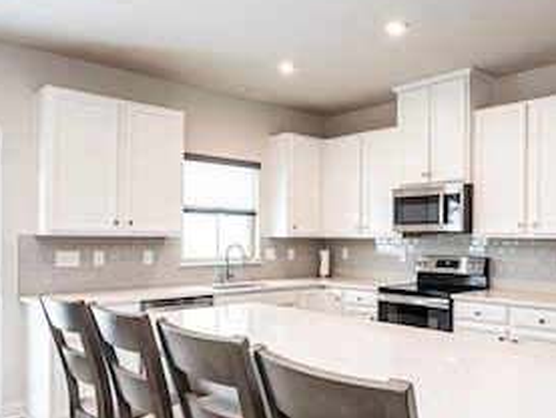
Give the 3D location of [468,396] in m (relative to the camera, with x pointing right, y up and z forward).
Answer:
(0.49, -0.48, 1.30)

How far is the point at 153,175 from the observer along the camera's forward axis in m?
4.43

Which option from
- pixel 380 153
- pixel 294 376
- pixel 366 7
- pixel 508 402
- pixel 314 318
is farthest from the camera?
pixel 380 153

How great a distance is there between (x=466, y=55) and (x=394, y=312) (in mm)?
2055

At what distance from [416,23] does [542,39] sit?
0.92m

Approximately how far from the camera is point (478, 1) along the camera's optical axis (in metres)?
3.02

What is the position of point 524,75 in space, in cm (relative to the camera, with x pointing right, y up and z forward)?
(203, 108, 422)

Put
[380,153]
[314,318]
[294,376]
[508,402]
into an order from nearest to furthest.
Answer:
[294,376]
[508,402]
[314,318]
[380,153]

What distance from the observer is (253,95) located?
17.3 feet

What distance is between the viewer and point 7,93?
410 cm

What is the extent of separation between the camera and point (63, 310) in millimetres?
2125

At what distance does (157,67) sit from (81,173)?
108 cm

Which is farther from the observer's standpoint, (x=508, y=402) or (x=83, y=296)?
(x=83, y=296)

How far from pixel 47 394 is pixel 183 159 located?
2083 millimetres

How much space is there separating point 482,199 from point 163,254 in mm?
2733

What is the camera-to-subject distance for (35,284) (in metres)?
4.13

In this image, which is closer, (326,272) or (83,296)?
(83,296)

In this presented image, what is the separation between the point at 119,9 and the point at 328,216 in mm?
2879

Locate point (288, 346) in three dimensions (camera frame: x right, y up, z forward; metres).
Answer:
(0.05, -0.51, 1.96)

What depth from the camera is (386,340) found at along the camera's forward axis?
2.05 metres

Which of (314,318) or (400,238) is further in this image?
(400,238)

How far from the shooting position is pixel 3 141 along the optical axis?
160 inches

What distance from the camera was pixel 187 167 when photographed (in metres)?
5.04
